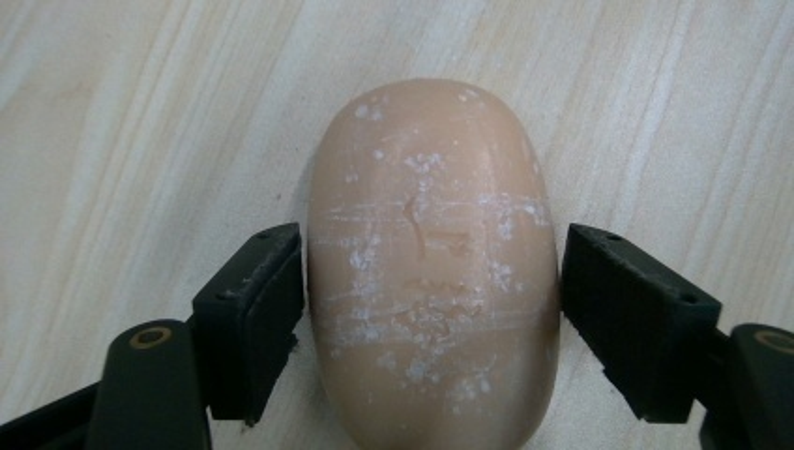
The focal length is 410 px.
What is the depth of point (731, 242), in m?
0.112
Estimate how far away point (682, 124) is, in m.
0.115
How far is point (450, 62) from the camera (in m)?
0.118
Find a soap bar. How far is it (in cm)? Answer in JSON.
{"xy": [431, 261], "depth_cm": 7.4}
